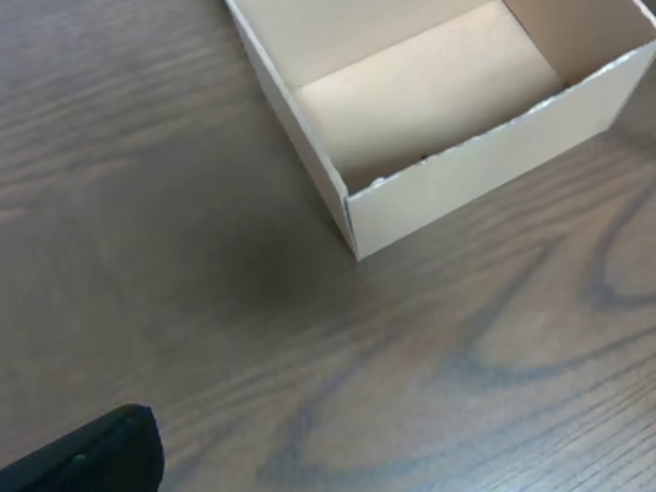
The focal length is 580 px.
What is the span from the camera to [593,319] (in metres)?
0.32

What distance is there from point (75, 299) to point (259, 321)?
0.367ft

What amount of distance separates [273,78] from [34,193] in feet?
0.65

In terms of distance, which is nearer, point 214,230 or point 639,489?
point 639,489

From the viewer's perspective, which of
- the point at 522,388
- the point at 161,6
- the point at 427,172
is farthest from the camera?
the point at 161,6

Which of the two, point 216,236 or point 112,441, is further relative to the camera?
point 216,236

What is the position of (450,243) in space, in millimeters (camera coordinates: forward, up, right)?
(350, 2, 76)

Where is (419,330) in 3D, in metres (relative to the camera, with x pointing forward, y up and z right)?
(0.336, -0.050, 0.055)

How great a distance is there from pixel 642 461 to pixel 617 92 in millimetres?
208

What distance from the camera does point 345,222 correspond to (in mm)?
315

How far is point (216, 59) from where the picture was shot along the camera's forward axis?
16.34 inches

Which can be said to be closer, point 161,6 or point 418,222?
point 418,222

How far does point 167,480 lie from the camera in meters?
0.33

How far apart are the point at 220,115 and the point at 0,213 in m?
0.15

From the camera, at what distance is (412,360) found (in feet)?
1.09

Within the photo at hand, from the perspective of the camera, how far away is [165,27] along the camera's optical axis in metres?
0.43

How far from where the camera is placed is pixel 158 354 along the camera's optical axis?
353 mm

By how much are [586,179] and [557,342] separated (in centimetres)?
10.9

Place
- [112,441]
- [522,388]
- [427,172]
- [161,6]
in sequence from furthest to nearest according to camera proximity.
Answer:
1. [161,6]
2. [522,388]
3. [427,172]
4. [112,441]

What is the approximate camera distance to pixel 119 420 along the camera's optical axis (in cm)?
9.2

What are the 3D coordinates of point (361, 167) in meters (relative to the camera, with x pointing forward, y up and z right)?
(0.374, 0.051, 0.023)

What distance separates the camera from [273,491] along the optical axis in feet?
1.05

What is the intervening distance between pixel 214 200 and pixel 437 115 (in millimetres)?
155
